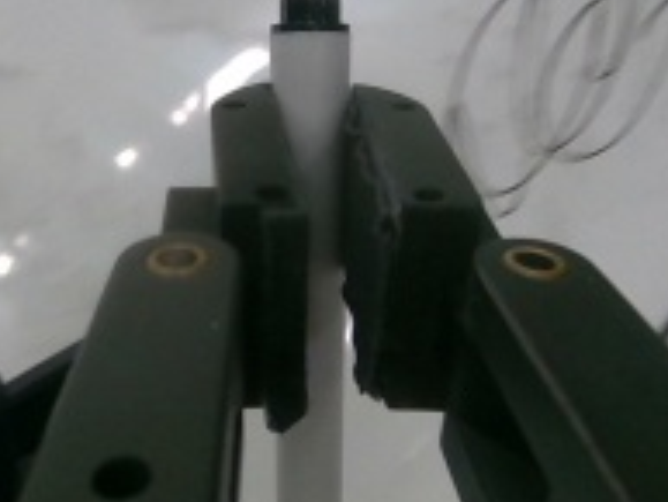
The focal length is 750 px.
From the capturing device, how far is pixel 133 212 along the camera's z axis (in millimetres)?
174

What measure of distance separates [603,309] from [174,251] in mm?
45

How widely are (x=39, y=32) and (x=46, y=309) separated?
0.216ft

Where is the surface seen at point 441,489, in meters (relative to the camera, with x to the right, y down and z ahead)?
(0.026, 0.059, 0.193)

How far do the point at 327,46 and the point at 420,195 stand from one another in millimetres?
32

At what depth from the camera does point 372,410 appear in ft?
0.622

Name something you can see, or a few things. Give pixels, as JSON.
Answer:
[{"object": "marker", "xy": [313, 154]}]

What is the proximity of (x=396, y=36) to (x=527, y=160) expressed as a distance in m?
0.050

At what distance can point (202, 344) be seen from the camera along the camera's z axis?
0.225 feet

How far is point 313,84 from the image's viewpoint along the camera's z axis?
10.9 cm

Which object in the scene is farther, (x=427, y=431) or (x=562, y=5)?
(x=562, y=5)

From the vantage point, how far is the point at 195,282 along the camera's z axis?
3.05 inches

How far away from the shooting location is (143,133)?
177 mm

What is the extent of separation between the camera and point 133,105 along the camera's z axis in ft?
0.580

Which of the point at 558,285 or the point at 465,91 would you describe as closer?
the point at 558,285

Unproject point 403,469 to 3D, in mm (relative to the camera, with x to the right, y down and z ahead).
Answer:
(17, 54, 190)

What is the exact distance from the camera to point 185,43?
0.183m

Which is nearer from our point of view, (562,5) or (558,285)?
(558,285)
